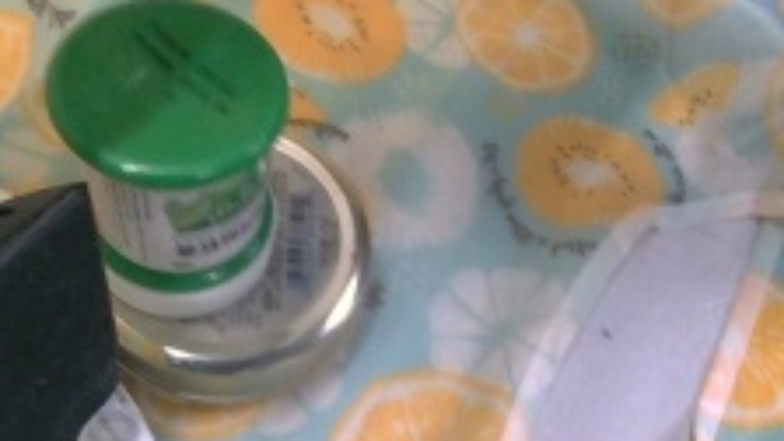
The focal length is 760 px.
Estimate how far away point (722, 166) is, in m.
0.241
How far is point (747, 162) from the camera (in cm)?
23.9
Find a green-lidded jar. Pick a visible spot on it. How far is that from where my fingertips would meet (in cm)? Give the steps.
Where the fingertips would meet: at (439, 257), depth ≈ 10.8 cm
Green-lidded jar: at (166, 82), depth ≈ 13.0 cm
Forward = object depth - fingertip depth = 13.0 - 10.8 = 2.2 cm
Right of the fingertips ≈ -4.6 cm
Down from the fingertips ≈ -3.1 cm
Distance = √(forward² + right² + down²) = √(2.2² + (-4.6)² + (-3.1)²) = 6.0 cm
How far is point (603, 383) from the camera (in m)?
0.208
